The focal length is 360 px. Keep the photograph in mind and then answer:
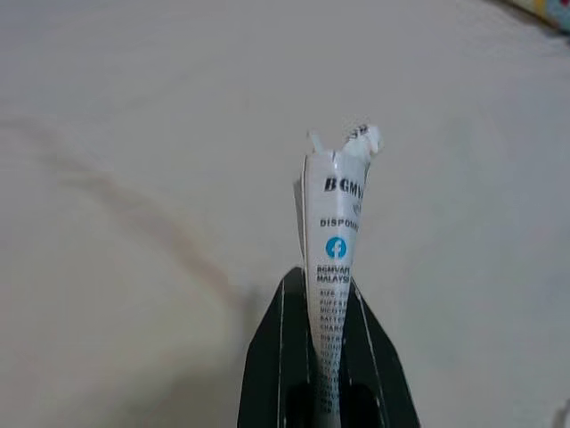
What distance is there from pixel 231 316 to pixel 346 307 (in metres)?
0.149

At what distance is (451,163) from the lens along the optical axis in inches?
11.99

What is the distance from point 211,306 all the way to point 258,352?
152mm

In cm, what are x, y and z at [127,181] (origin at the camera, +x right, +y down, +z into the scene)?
(-12.6, -2.5, 28.5)

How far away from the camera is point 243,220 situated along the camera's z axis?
257 millimetres

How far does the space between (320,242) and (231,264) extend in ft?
0.543

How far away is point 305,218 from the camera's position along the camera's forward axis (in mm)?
79

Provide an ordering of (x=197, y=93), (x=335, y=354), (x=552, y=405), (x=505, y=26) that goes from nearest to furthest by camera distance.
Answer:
(x=335, y=354)
(x=552, y=405)
(x=197, y=93)
(x=505, y=26)

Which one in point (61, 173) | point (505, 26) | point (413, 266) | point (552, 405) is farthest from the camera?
point (505, 26)

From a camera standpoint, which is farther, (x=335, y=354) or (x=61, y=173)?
(x=61, y=173)

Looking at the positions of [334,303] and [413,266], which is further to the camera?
[413,266]

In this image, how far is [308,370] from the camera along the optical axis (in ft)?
0.216

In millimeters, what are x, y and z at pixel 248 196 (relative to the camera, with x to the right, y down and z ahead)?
(-29, -13, 272)

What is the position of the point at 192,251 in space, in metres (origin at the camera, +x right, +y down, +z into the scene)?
(-0.063, 0.025, 0.240)

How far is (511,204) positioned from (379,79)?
0.201 m

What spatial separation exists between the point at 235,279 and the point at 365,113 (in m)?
0.216

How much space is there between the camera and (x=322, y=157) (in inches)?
3.11

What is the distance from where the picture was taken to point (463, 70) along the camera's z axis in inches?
16.56

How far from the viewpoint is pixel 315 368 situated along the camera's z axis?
0.238 ft

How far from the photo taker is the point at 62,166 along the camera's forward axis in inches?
11.69

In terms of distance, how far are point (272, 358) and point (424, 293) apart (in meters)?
0.174

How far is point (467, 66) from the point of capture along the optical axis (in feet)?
1.403
